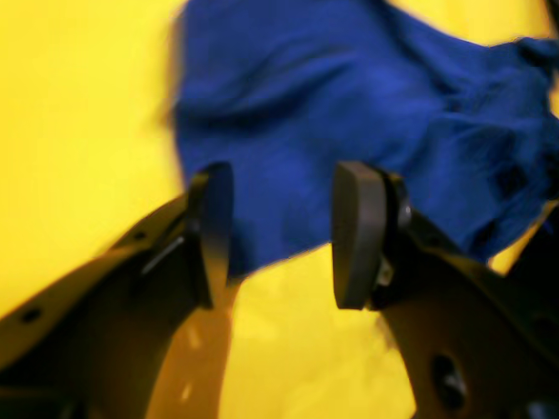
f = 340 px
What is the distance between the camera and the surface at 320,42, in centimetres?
20.3
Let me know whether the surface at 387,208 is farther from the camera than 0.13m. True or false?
False
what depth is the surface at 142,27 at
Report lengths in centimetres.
14.4
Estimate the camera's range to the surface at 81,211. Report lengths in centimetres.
12.6
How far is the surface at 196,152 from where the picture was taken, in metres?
0.154
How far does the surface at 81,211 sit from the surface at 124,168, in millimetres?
22
